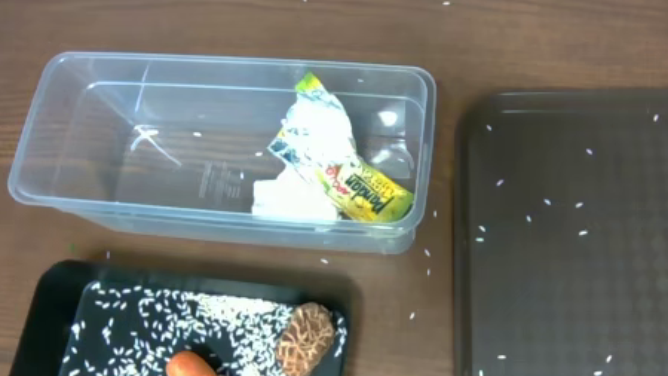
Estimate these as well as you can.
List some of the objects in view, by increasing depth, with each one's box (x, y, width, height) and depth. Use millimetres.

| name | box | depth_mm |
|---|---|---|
| yellow snack wrapper | [269, 73, 145, 150] | 401 |
| clear plastic container | [9, 52, 426, 202] | 468 |

